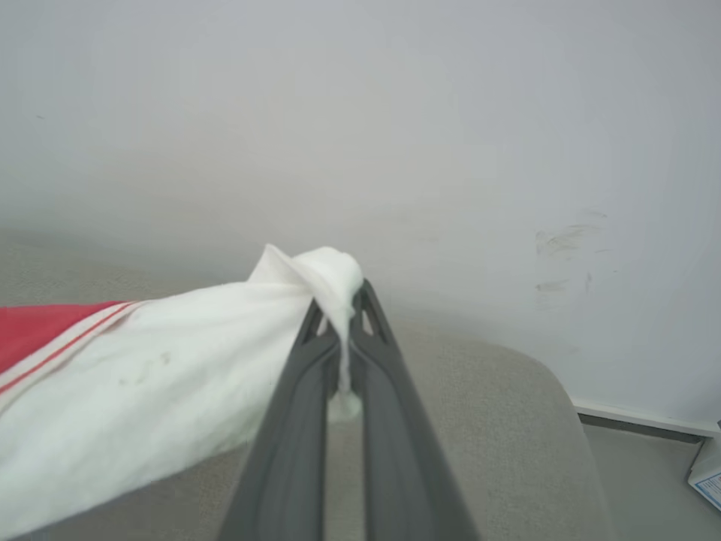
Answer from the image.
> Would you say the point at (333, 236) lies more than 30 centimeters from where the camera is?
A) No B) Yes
B
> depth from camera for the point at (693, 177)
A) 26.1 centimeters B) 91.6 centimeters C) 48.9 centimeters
C
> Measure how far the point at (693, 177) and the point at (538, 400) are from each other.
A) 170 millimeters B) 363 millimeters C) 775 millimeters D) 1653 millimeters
B
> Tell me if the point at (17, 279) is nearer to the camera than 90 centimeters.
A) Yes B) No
A
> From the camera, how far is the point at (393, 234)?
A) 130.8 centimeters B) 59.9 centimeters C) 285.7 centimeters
B
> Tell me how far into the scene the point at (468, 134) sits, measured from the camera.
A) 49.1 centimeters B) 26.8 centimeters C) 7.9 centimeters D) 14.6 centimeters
A
